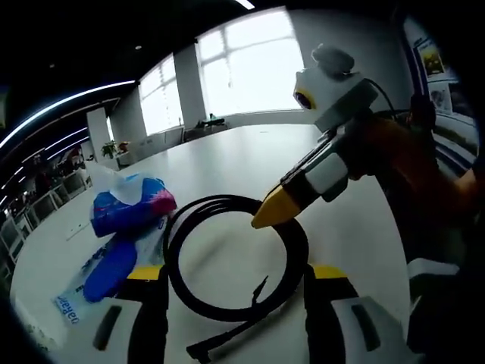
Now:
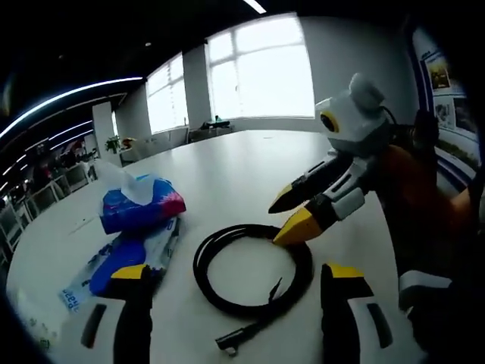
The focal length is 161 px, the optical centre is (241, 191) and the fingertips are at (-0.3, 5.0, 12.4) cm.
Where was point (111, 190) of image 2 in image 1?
[101, 192]
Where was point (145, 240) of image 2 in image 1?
[137, 240]
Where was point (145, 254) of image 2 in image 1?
[137, 255]
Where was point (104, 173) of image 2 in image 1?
[94, 175]
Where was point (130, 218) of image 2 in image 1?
[120, 219]
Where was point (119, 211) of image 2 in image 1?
[109, 212]
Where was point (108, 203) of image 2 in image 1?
[99, 206]
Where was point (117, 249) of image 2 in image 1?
[110, 252]
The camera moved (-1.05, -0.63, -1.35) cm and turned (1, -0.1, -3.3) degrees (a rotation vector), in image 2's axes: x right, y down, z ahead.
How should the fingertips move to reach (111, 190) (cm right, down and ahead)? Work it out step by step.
Match in image 1: (101, 192)
Lens distortion: too large to triangulate
Estimated depth ≈ 19.6 cm
Right of the camera ≈ -20.9 cm
Down from the camera ≈ -0.1 cm
From the fingertips = (right, down, depth) - fingertips = (-20.9, -0.1, 19.6) - (-0.3, 5.0, 12.4) = (-20.6, -5.1, 7.2) cm
Between the fingers? no
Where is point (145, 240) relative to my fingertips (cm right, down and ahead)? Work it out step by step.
Match in image 1: (137, 240)
Lens distortion: too large to triangulate
Estimated depth ≈ 19.4 cm
Right of the camera ≈ -13.7 cm
Down from the camera ≈ 7.0 cm
From the fingertips = (right, down, depth) - fingertips = (-13.7, 7.0, 19.4) - (-0.3, 5.0, 12.4) = (-13.4, 2.0, 7.0) cm
Between the fingers? no
